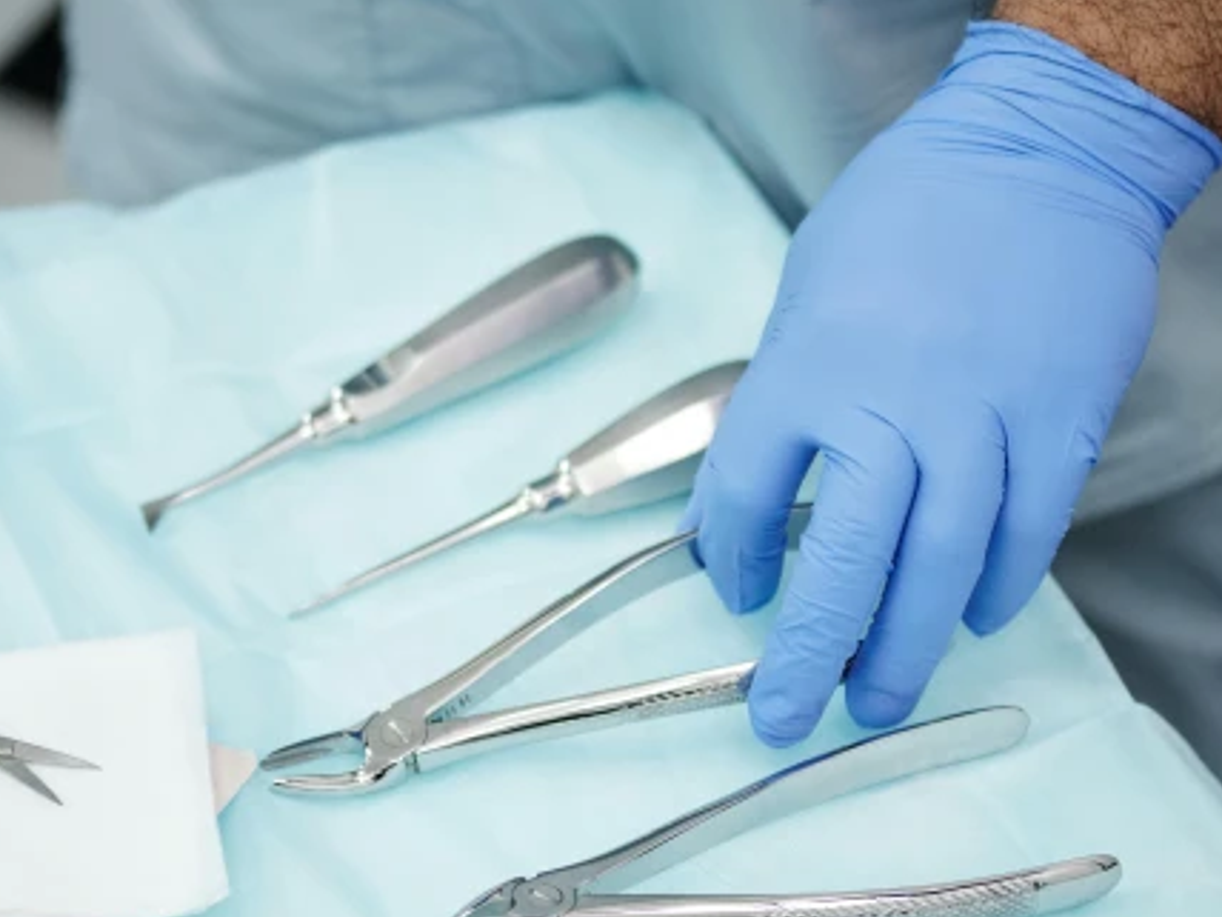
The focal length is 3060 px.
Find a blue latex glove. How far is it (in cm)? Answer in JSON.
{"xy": [940, 367], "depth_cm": 69.4}
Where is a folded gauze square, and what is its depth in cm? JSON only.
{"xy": [98, 815], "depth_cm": 65.1}
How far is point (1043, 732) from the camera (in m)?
0.675
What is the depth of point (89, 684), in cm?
67.5
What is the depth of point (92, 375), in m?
0.752
